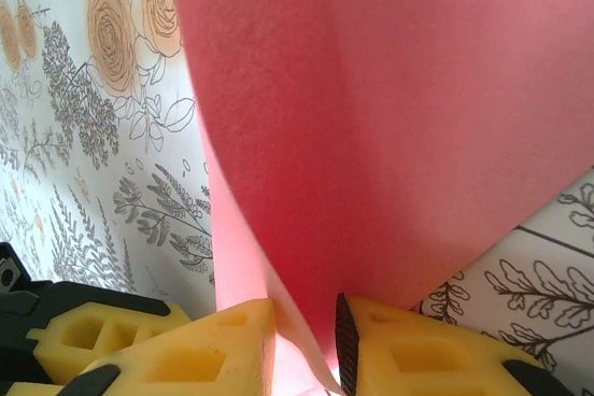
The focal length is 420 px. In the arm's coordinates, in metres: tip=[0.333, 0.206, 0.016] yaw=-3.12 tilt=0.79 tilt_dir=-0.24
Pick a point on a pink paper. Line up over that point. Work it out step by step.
Pink paper: pixel (410, 75)
Going straight down, the gripper lands at: (309, 316)
Offset right in the image ≈ 0.021 m
Offset up in the image ≈ 0.054 m
Image right, in the arm's axes = (cos(yaw), sin(yaw)) = (cos(-3.12), sin(-3.12)) = (-1.000, -0.022)
Image up, in the arm's axes = (-sin(yaw), cos(yaw)) = (0.022, -1.000)
Move = offset right · image right + offset up · image up = 0.021 · (-1.000, -0.022) + 0.054 · (0.022, -1.000) = (-0.020, -0.054) m
New position = tip + move = (0.333, 0.206) + (-0.020, -0.054) = (0.313, 0.152) m
Length of the move = √((-0.020)² + (-0.054)²) = 0.058 m
Lined up before the move (within 0.02 m)? 0.058 ≥ 0.02, so no
